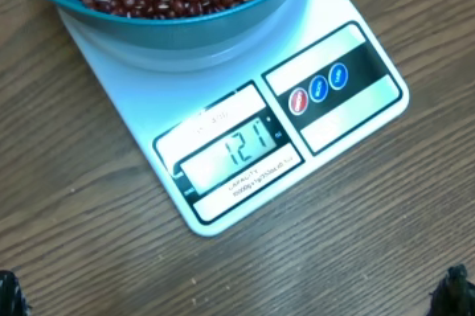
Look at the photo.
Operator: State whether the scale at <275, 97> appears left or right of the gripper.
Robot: right
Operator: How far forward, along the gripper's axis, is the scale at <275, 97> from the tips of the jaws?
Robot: ~16.1 centimetres
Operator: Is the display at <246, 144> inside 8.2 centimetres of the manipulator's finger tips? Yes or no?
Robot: no
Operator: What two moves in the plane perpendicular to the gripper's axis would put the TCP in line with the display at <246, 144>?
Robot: right 0.7 centimetres and down 3.3 centimetres
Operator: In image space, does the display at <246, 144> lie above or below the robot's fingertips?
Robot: above
